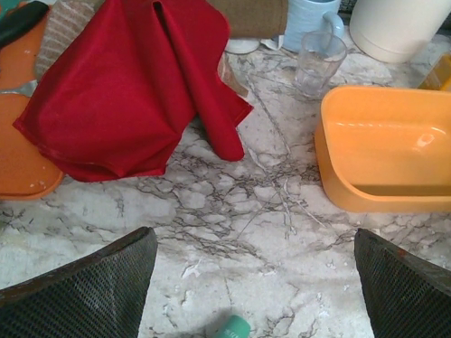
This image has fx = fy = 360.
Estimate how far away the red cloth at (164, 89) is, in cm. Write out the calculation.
True size ≈ 24.9 cm
Endpoints: (89, 181), (224, 18)
Size in the image = sqrt((224 - 89)^2 + (181 - 18)^2) = 212 px
Distance from the camera = focal length * true size / size in the image = 360 * 24.9 / 212 = 42.3 cm
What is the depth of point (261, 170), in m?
0.447
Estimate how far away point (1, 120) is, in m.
0.412
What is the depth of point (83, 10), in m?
0.438
